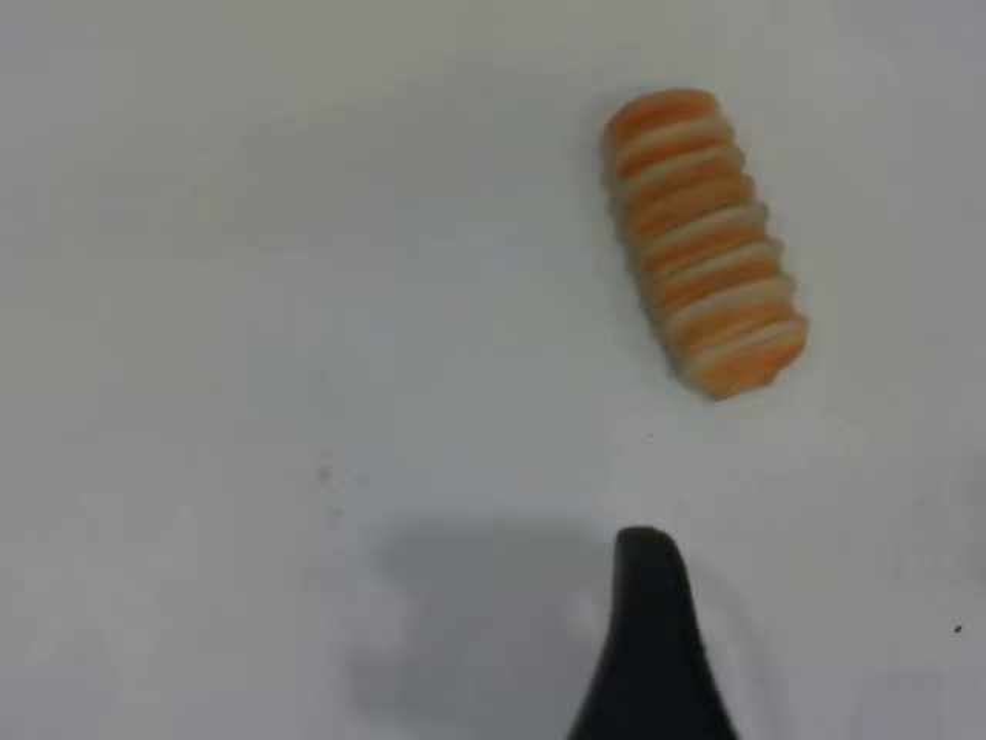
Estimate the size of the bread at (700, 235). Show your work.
Physical size ≈ 14.7 cm
Edges: (653, 94), (751, 388)
Size in the image = √((751 - 653)² + (388 - 94)²) = 310 px
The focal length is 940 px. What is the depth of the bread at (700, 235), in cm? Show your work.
Depth = focal length · physical size / size in the image = 940 · 14.7 / 310 = 44.6 cm
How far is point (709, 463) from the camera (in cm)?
44.6
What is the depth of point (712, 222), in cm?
42.7
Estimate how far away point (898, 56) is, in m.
0.487
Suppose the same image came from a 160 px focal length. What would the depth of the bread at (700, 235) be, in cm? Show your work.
Depth = focal length · physical size / size in the image = 160 · 14.7 / 310 = 7.6 cm
